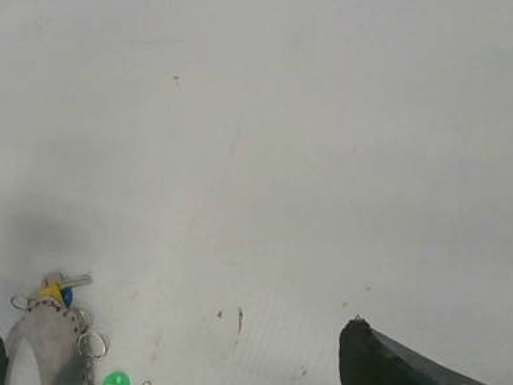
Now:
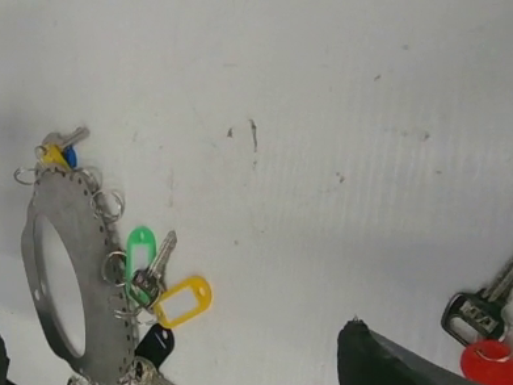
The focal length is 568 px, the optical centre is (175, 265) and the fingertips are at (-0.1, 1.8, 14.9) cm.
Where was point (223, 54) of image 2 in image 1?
[228, 254]
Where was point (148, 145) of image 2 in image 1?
[144, 305]
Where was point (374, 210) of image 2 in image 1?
out of view
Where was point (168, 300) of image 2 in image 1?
out of view
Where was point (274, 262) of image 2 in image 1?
out of view
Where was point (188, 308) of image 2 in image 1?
out of view
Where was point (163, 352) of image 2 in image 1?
out of view
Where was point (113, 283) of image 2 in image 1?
out of view
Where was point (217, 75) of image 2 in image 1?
[219, 268]
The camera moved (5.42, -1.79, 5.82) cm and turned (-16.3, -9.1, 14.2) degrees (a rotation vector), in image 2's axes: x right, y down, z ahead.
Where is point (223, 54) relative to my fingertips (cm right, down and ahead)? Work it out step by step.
Same point in image 1: (228, 254)
Lens distortion: small
Corrected for the turn = (228, 254) rotated by (16.3, 9.1, -14.2) degrees = (300, 60)
Parallax in x = 300 - 223 = 77 px
Pixels from centre = 300 - 175 = 125 px
Depth = (focal length × move right - pixels from centre × move ahead) / parallax = (568 × 5.42 - 125 × 5.82) / 77 = (3078.56 - 727.5) / 77 = 2351.06 / 77 = 30.5 cm
Right of the camera = (x - centre x) × depth / focal length = (223 - 175) × 30.5 / 568 = 2.6 cm
Down from the camera = (y - centre y) × depth / focal length = (54 - 265) × 30.5 / 568 = -11.3 cm
From the fingertips = (right, down, depth) - fingertips = (2.6, -11.3, 30.5) - (-0.1, 1.8, 14.9) = (2.7, -13.1, 15.6) cm
If I closed now, would that point be between the fingertips? no
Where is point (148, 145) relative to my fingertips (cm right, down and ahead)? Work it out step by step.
Same point in image 1: (144, 305)
Lens distortion: small
Corrected for the turn = (144, 305) rotated by (16.3, 9.1, -14.2) degrees = (225, 138)
Parallax in x = 225 - 148 = 77 px
Pixels from centre = 225 - 175 = 50 px
Depth = (focal length × move right - pixels from centre × move ahead) / parallax = (568 × 5.42 - 50 × 5.82) / 77 = (3078.56 - 291) / 77 = 2787.56 / 77 = 36.2 cm
Right of the camera = (x - centre x) × depth / focal length = (148 - 175) × 36.2 / 568 = -1.7 cm
Down from the camera = (y - centre y) × depth / focal length = (145 - 265) × 36.2 / 568 = -7.6 cm
From the fingertips = (right, down, depth) - fingertips = (-1.7, -7.6, 36.2) - (-0.1, 1.8, 14.9) = (-1.6, -9.4, 21.3) cm
If I closed now, would that point be between the fingertips? no
